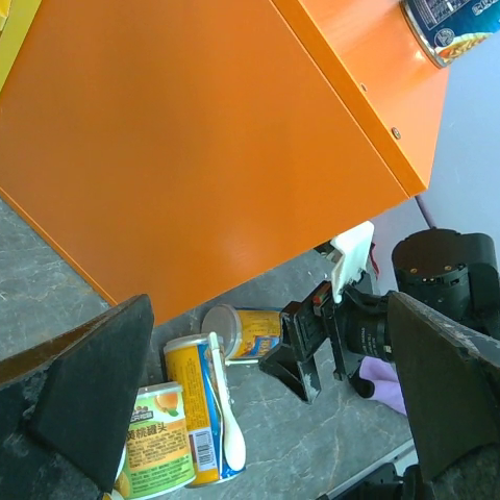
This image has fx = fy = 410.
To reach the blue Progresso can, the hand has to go right.
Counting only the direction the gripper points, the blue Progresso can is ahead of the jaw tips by 13.0 inches.
